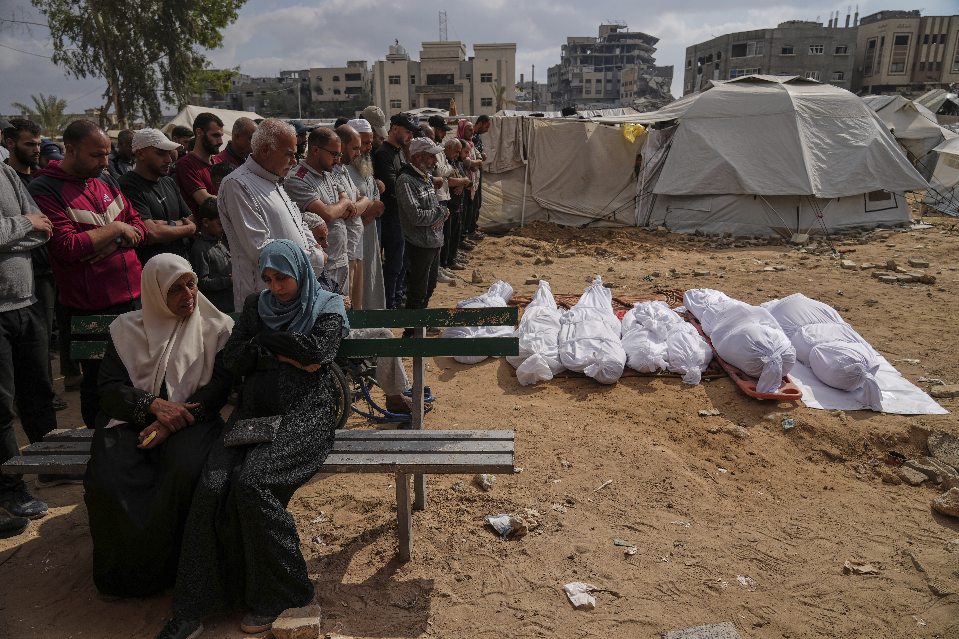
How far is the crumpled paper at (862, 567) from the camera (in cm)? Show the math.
Edge pixels: (844, 569), (879, 571)
Physical span ≈ 13.6 cm
Apparent span = sqrt((879 - 844)^2 + (571 - 569)^2) = 35 px
Focal length ≈ 640 px
Depth = focal length * physical span / apparent span = 640 * 13.6 / 35 = 248.7 cm
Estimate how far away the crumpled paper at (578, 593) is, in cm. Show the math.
Edge pixels: (564, 588), (597, 588)
Physical span ≈ 12.3 cm
Apparent span = 597 - 564 = 33 px
Depth = focal length * physical span / apparent span = 640 * 12.3 / 33 = 238.5 cm
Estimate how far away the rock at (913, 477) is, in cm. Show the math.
Edge pixels: (899, 467), (926, 479)
Physical span ≈ 14.7 cm
Apparent span = sqrt((926 - 899)^2 + (479 - 467)^2) = 30 px
Depth = focal length * physical span / apparent span = 640 * 14.7 / 30 = 313.6 cm
